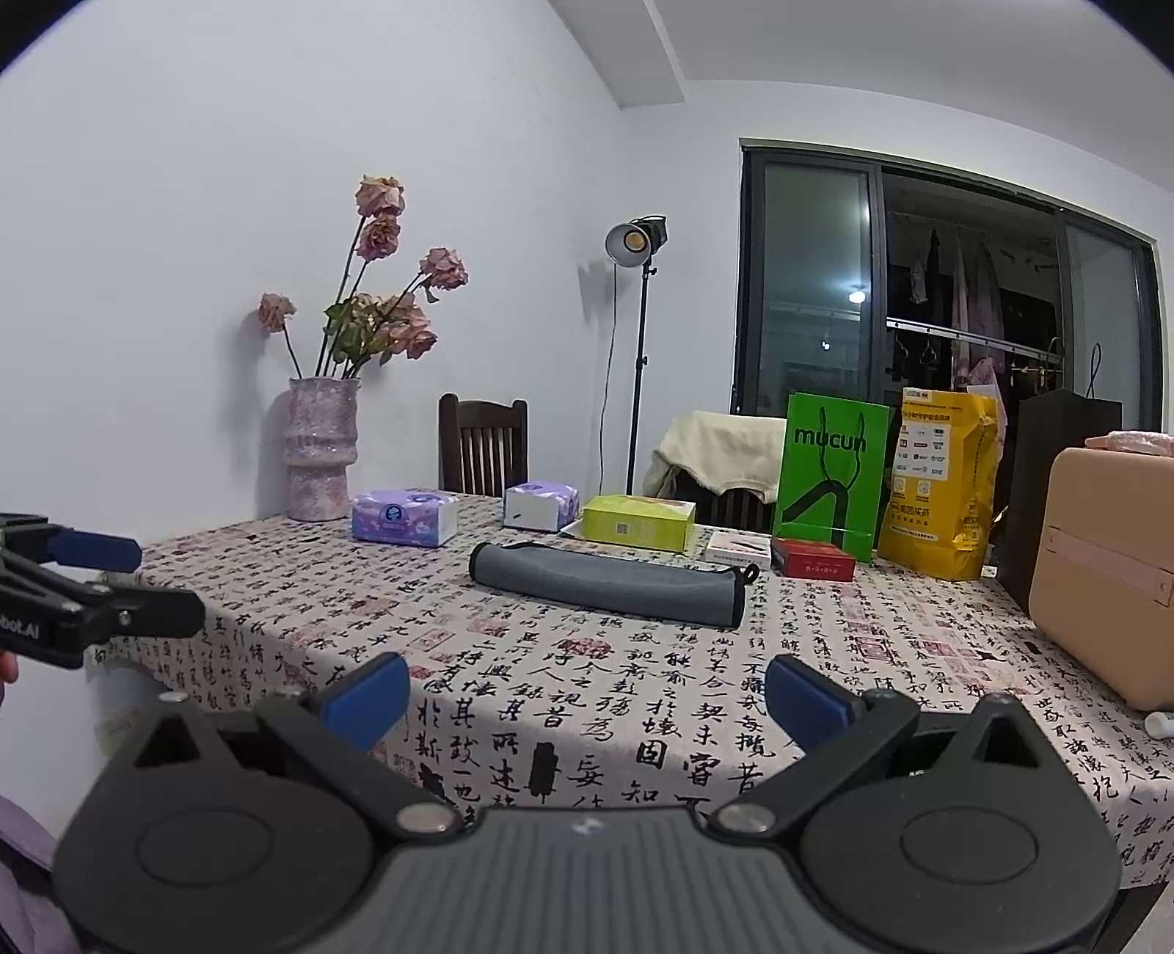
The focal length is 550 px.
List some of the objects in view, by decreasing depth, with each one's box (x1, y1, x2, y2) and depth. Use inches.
black floor lamp: [605, 216, 667, 495]; 74.8 in
dark wooden chair: [674, 470, 775, 533]; 68.2 in
dark wooden chair: [439, 393, 528, 497]; 58.7 in
purple tissue pack: [503, 481, 580, 532]; 34.6 in
green paper bag: [773, 393, 890, 562]; 33.0 in
yellow-green tissue box: [582, 495, 696, 553]; 32.2 in
pink marbled vase: [285, 377, 360, 522]; 31.4 in
white flat box: [704, 529, 771, 571]; 30.5 in
yellow plastic bag: [878, 388, 999, 580]; 29.9 in
red small box: [770, 538, 856, 582]; 28.3 in
purple tissue pack: [351, 489, 459, 547]; 28.2 in
black paper bag: [996, 390, 1122, 612]; 22.0 in
gray rolled fabric pouch: [469, 542, 758, 628]; 20.3 in

